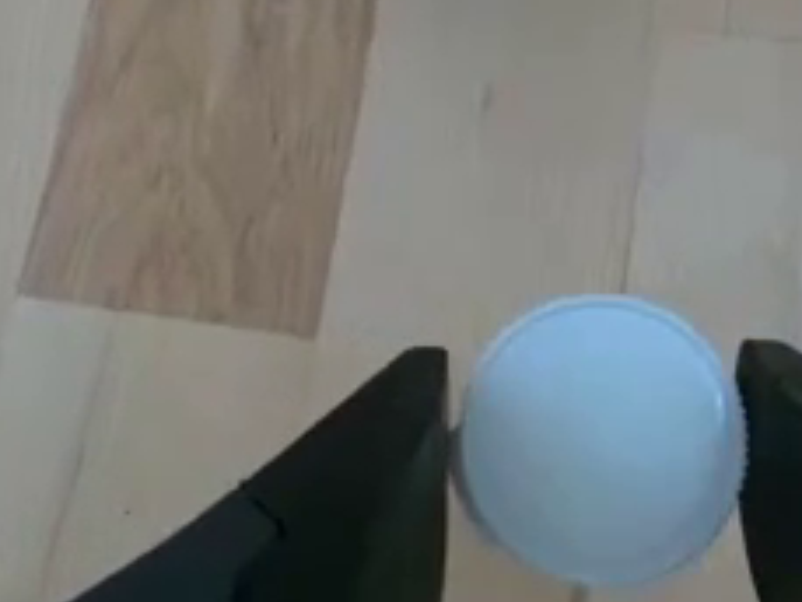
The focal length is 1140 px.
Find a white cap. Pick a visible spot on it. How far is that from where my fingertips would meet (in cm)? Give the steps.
Where the fingertips would meet: at (594, 394), depth ≈ 10.9 cm
White cap: at (597, 442), depth ≈ 10.1 cm
Ahead = object depth − fingertip depth = 10.1 − 10.9 = -0.8 cm
Right of the fingertips ≈ -0.1 cm
Down from the fingertips ≈ 0.3 cm
Total distance = √(ahead² + right² + down²) = √((-0.8)² + (-0.1)² + 0.3²) = 0.9 cm
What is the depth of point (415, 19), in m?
0.179
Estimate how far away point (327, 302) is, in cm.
16.9
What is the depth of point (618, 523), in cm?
9.9
